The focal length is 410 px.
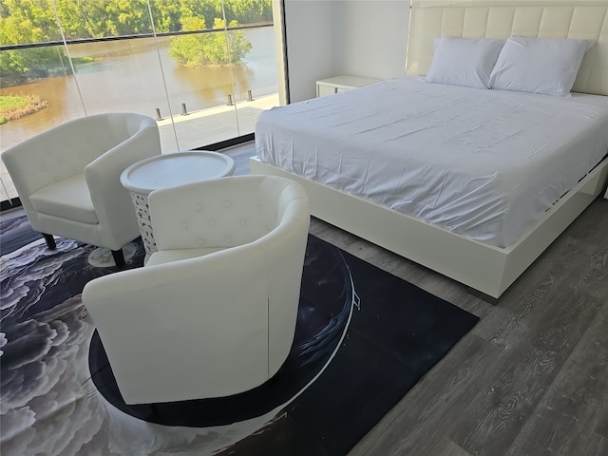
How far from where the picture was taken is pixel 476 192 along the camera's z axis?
1842mm

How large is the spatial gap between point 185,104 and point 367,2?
2560 mm

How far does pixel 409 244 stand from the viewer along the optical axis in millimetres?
2246

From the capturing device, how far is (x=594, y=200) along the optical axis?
288cm

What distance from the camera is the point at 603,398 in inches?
59.8

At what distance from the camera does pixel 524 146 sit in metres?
2.06

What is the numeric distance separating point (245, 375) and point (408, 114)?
199 centimetres

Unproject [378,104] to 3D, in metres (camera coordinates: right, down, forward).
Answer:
(0.54, -0.90, 2.96)

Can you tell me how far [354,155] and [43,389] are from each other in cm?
183

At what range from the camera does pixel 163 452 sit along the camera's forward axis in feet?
4.57

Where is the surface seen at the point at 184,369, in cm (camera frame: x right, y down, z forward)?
(-39, 46, 133)

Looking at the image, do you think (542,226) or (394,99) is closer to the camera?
(542,226)

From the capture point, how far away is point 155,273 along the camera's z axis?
113 centimetres

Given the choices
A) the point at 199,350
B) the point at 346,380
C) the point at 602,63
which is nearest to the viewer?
the point at 199,350

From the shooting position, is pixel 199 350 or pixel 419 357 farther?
pixel 419 357

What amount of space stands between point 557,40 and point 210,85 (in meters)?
4.11

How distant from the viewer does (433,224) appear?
6.88 ft

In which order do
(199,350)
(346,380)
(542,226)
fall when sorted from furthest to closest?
(542,226), (346,380), (199,350)

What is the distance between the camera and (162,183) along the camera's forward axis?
2066 mm

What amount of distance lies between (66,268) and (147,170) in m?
0.78

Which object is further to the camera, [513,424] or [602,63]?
[602,63]

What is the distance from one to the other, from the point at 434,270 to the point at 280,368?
1.02 m

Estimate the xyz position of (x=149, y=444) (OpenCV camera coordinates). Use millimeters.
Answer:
(-536, 751, 1423)
